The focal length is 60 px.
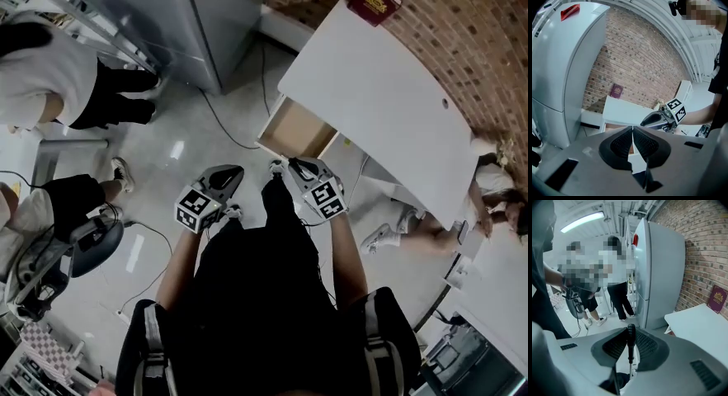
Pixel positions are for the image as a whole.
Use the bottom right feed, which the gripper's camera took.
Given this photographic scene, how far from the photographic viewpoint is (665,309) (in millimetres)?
778

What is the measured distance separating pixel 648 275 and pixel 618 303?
665 mm

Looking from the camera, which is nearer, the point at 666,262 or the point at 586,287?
the point at 586,287

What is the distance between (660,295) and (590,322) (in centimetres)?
145.2

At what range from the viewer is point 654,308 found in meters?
0.726

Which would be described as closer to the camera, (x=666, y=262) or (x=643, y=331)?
(x=643, y=331)

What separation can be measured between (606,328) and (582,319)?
2.560ft

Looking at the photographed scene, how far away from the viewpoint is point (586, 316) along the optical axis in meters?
0.995

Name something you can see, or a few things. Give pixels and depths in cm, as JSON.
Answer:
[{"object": "screwdriver", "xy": [631, 347], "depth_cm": 9.6}]

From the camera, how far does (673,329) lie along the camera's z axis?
0.795 ft

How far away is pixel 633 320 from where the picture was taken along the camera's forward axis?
122.3cm

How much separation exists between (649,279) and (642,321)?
0.618m

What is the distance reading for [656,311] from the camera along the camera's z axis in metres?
0.755

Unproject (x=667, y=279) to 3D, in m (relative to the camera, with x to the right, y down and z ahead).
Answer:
(0.422, -0.205, 0.568)

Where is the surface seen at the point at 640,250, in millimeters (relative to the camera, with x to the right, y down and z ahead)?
(113, -505, 509)

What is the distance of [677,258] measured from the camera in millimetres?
465

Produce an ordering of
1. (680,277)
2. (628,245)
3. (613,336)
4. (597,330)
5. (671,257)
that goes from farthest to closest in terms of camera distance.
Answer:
(597,330) → (628,245) → (680,277) → (671,257) → (613,336)

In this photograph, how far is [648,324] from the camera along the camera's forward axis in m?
0.870
